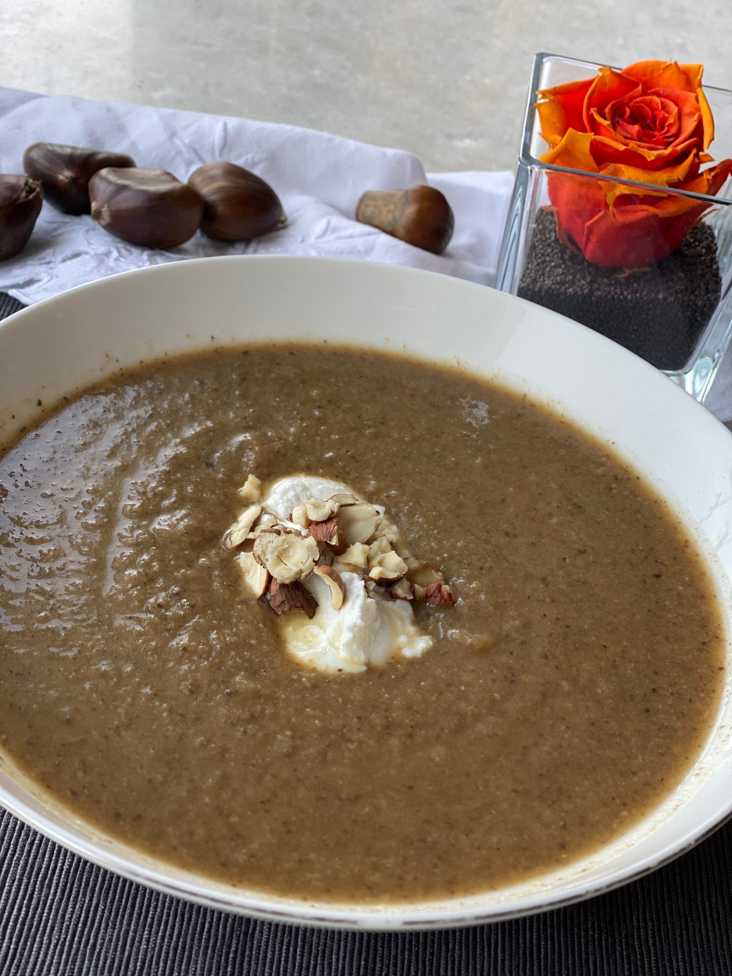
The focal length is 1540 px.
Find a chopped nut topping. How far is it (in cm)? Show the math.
Location: (328, 553)
Opposite edges: (227, 535), (443, 576)
Size in the image = √((443 - 227)² + (576 - 535)²) = 220 px
True size ≈ 5.3 cm
Depth = focal length · true size / size in the image = 1540 · 5.3 / 220 = 37.1 cm
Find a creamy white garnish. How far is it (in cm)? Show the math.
Location: (357, 611)
Opposite edges: (281, 478), (373, 664)
Size in the image = √((373 - 281)² + (664 - 478)²) = 208 px
True size ≈ 4.8 cm
Depth = focal length · true size / size in the image = 1540 · 4.8 / 208 = 35.5 cm
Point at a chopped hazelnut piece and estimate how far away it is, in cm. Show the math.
Location: (286, 554)
Opposite edges: (254, 549), (316, 561)
Size in the image = √((316 - 254)² + (561 - 549)²) = 63 px
True size ≈ 1.5 cm
Depth = focal length · true size / size in the image = 1540 · 1.5 / 63 = 36.7 cm
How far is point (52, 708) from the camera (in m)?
0.337
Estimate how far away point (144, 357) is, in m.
0.423
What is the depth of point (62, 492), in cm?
38.1
